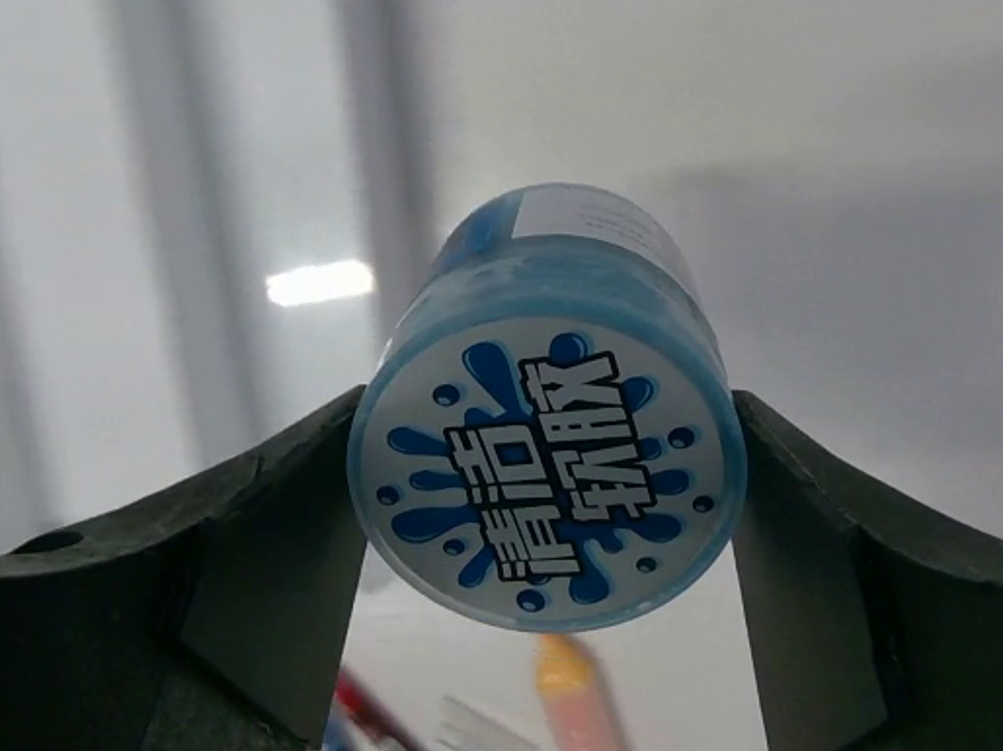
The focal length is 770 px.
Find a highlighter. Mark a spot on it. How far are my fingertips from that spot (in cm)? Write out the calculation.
Where the fingertips would meet: pixel (551, 407), depth: about 14.9 cm
Highlighter: pixel (570, 689), depth: about 30.1 cm
Forward = object depth - fingertip depth = 30.1 - 14.9 = 15.2 cm
Right of the fingertips: about 0.2 cm
Down from the fingertips: about 13.1 cm
Straight-line distance = sqrt(forward^2 + right^2 + down^2) = sqrt(15.2^2 + 0.2^2 + 13.1^2) = 20.1 cm
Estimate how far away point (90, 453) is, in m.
0.316
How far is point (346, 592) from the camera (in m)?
0.123
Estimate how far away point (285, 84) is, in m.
0.288
